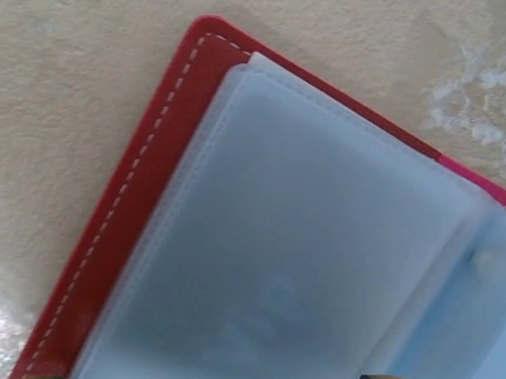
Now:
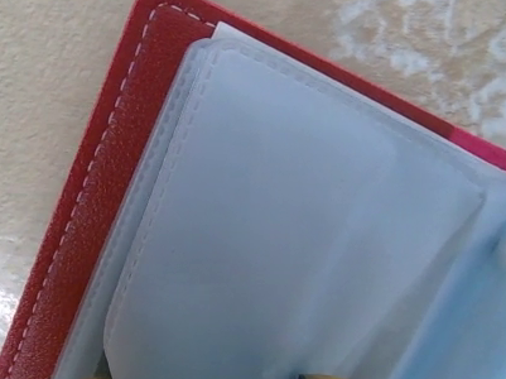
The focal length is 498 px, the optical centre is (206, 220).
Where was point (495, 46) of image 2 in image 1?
out of view
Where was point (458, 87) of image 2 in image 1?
out of view
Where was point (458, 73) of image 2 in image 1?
out of view
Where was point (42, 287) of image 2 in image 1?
moved
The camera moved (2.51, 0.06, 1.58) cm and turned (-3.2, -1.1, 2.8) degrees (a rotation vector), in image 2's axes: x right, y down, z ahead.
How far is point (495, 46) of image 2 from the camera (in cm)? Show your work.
Same point in image 1: out of view, so can't triangulate
Depth by eye ≈ 8.8 cm
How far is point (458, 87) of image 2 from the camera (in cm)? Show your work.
Same point in image 1: out of view, so can't triangulate
Depth by eye ≈ 8.9 cm
